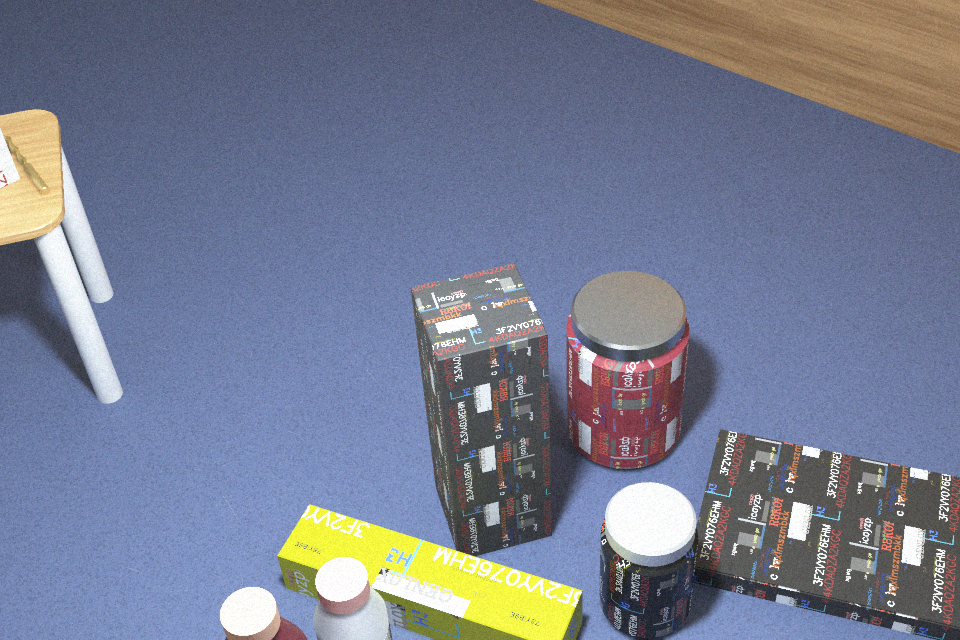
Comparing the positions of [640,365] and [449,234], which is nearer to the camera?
[640,365]

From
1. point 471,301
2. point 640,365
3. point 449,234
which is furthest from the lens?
point 449,234

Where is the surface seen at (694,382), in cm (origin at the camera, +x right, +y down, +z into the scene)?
(16.8, 4.9, 96.9)

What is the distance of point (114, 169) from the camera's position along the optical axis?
3.972 feet

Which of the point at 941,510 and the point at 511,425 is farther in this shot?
the point at 941,510

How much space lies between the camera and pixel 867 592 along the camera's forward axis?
0.805 metres

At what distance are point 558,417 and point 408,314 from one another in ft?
0.560

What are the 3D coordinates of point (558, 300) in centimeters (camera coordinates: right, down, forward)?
(6.6, -1.6, 104.4)

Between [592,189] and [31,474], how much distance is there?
0.546 m

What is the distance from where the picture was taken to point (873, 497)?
858mm

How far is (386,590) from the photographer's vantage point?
2.623ft

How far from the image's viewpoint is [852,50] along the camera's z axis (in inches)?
45.98

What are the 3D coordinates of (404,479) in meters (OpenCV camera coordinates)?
(-0.056, 0.118, 0.915)

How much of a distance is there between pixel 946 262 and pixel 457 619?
544 mm

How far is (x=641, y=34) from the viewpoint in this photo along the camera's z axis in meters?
1.324

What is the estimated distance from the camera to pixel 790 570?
82.0 centimetres

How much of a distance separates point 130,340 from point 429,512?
31.8 centimetres

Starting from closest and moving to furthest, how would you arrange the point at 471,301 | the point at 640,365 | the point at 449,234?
the point at 471,301 < the point at 640,365 < the point at 449,234

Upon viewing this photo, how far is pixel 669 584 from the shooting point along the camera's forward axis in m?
0.764

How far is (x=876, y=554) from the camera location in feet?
2.707

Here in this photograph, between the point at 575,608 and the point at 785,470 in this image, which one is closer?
the point at 575,608

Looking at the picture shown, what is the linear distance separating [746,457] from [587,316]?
162mm

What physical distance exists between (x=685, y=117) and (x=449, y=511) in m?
0.546
